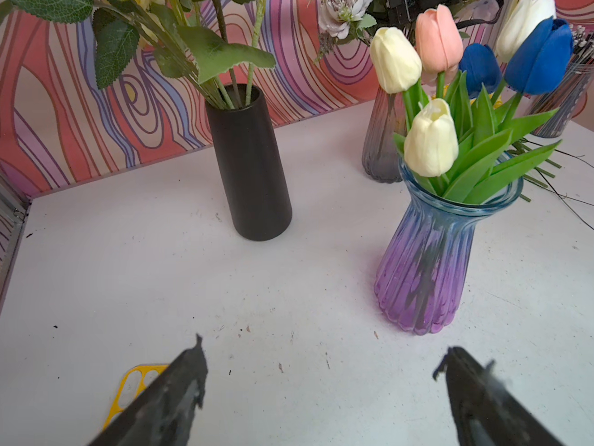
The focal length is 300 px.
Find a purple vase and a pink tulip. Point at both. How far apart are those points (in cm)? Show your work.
Purple vase: at (425, 261), depth ≈ 29.9 cm
Pink tulip: at (437, 33), depth ≈ 22.3 cm
Difference across the image ≈ 17.5 cm
Depth difference = 29.9 − 22.3 = 7.6 cm
Straight-line distance = √(difference across the image² + depth difference²) = √(17.5² + 7.6²) = 19.1 cm
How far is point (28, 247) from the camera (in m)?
0.488
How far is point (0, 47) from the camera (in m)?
0.456
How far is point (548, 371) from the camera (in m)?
0.343
